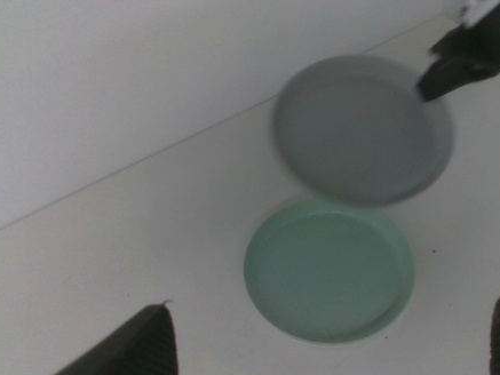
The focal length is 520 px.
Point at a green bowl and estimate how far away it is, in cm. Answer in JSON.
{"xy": [330, 268], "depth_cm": 59.3}
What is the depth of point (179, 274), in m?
0.59
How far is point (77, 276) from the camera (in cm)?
59.0
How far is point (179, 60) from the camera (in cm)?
63.6
